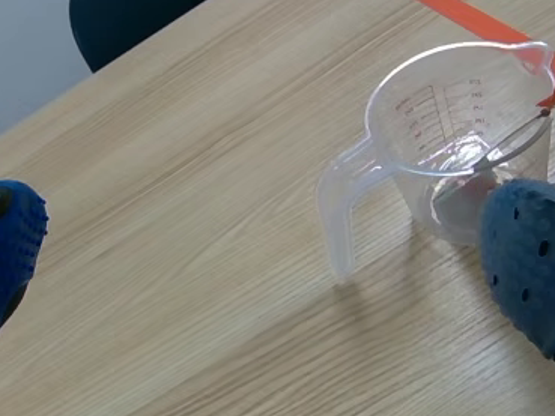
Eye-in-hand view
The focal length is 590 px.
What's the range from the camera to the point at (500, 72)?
32.8 cm.
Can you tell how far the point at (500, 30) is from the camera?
45.2 cm.
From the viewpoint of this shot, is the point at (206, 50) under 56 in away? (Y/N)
Y.
